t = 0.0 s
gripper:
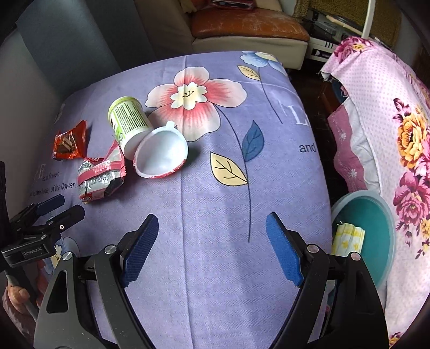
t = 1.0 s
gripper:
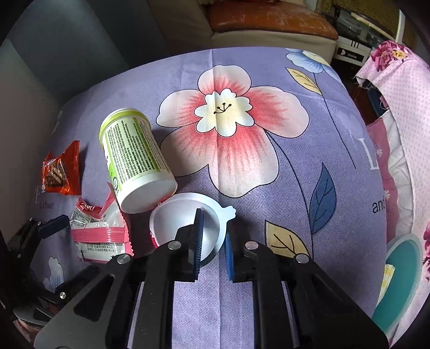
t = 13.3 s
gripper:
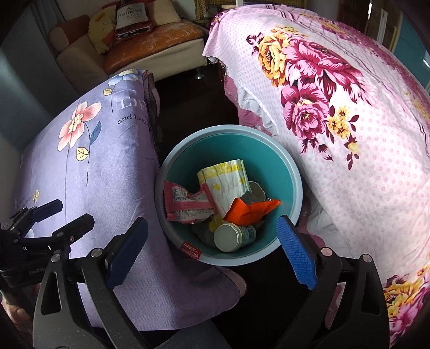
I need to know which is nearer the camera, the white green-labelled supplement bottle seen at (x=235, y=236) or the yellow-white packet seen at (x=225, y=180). The white green-labelled supplement bottle.
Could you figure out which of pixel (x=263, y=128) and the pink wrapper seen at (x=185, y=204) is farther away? Pixel (x=263, y=128).
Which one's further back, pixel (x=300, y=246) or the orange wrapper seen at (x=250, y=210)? The orange wrapper seen at (x=250, y=210).
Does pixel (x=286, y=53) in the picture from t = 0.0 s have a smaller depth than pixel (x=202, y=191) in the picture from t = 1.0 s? No.
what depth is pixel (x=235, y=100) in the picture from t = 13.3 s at Approx. 0.622 m.
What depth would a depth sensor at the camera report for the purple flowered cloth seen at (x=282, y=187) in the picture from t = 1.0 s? Approx. 0.127 m.
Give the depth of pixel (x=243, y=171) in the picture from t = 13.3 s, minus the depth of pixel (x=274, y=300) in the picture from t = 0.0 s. 0.197 m.
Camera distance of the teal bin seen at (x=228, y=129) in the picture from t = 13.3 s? Approx. 0.297 m.
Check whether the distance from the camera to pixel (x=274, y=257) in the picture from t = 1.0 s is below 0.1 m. Yes.
